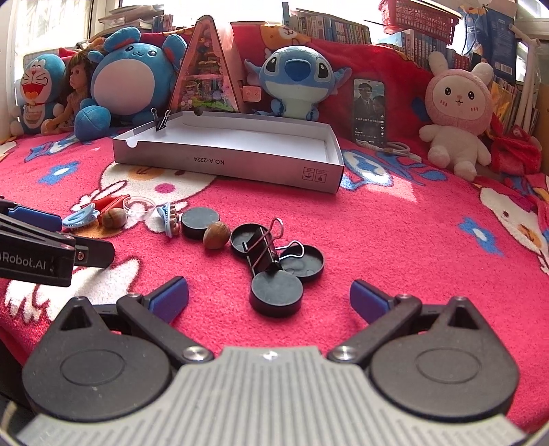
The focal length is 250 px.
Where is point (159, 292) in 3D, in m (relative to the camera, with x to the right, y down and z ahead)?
(-0.049, 0.033, 0.102)

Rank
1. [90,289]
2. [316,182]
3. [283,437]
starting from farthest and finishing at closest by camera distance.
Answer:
[316,182] → [90,289] → [283,437]

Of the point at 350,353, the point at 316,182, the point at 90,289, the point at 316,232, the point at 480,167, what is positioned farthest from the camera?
the point at 480,167

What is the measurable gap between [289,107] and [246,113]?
0.271ft

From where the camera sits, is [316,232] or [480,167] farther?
[480,167]

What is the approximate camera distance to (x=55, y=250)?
0.088 meters

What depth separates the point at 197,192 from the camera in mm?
258

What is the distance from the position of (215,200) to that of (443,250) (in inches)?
9.17

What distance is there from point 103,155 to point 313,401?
416mm

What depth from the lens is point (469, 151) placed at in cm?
39.8

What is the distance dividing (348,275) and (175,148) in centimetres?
23.3

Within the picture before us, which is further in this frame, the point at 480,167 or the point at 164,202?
the point at 480,167

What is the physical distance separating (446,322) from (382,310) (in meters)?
0.034

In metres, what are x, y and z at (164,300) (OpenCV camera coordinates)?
(-0.047, 0.036, 0.102)

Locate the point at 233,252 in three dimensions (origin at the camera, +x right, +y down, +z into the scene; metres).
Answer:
(-0.028, 0.026, 0.192)

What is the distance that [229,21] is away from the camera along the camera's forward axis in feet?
2.091

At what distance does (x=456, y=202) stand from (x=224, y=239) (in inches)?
13.06

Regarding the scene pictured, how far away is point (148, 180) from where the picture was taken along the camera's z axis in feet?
0.887

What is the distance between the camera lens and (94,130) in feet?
1.240

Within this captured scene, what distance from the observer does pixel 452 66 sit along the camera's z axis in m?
0.441

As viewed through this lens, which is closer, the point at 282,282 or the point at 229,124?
the point at 282,282

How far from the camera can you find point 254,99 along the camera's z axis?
0.483 metres

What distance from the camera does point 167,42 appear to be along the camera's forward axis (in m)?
0.430
